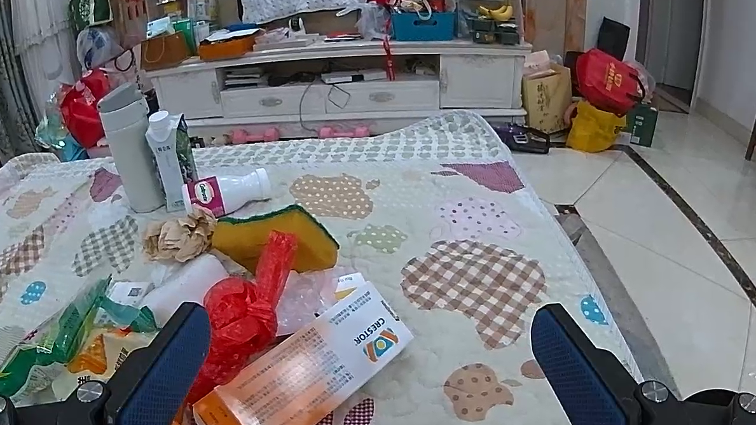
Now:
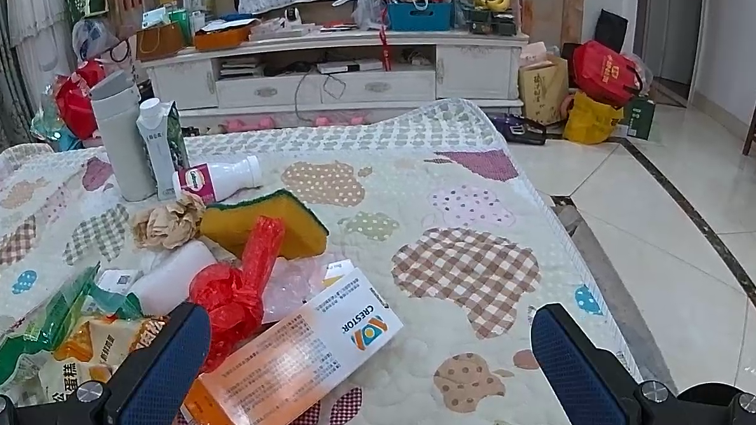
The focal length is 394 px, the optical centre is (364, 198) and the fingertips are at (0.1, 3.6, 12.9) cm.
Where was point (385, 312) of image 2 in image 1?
[396, 325]
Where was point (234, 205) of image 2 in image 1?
[247, 219]
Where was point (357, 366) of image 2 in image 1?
[368, 377]
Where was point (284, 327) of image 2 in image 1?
[298, 340]
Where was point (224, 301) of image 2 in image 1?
[239, 315]
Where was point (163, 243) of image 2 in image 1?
[175, 256]
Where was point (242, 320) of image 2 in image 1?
[257, 334]
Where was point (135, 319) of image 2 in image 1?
[149, 332]
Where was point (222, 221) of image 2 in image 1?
[234, 235]
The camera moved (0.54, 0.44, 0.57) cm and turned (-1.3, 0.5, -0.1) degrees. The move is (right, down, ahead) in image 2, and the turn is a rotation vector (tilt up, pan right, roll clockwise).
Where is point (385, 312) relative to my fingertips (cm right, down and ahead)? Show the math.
Same point in image 1: (396, 325)
Lens distortion: small
Corrected for the turn = (396, 325) rotated by (1.3, -0.5, 0.1) degrees = (392, 315)
Shift in x = 392 − 385 = 7 px, too small to triangulate
Estimated depth ≈ 27.2 cm
Right of the camera ≈ 1.5 cm
Down from the camera ≈ 8.1 cm
From the fingertips = (right, down, depth) − fingertips = (1.5, 8.1, 27.2) − (0.1, 3.6, 12.9) = (1.4, 4.5, 14.3) cm
Is that point where the fingertips would close? no
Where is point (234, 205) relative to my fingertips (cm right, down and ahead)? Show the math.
Same point in image 1: (247, 219)
Lens distortion: small
Corrected for the turn = (247, 219) rotated by (1.3, -0.5, 0.1) degrees = (243, 210)
Shift in x = 243 − 234 = 9 px, too small to triangulate
Estimated depth ≈ 30.7 cm
Right of the camera ≈ -10.5 cm
Down from the camera ≈ 0.6 cm
From the fingertips = (right, down, depth) − fingertips = (-10.5, 0.6, 30.7) − (0.1, 3.6, 12.9) = (-10.6, -3.0, 17.8) cm
Is that point where the fingertips would close? no
